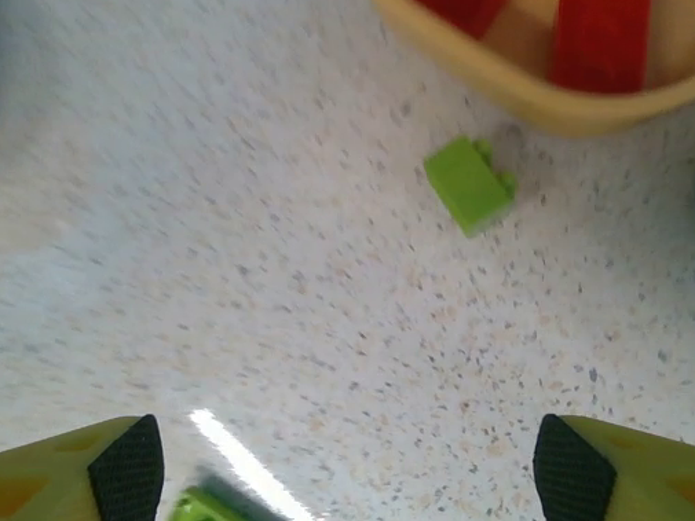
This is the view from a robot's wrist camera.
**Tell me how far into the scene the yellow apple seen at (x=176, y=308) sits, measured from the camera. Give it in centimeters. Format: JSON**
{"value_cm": null}

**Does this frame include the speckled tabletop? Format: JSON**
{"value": true}

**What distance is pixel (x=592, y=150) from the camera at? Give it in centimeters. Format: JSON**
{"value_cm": 22.1}

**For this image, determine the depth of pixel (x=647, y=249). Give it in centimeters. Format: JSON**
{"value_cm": 21.4}

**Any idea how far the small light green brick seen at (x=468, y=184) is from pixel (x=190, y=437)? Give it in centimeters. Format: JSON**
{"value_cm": 16.9}

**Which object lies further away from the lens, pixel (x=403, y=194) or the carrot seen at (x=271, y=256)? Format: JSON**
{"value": null}

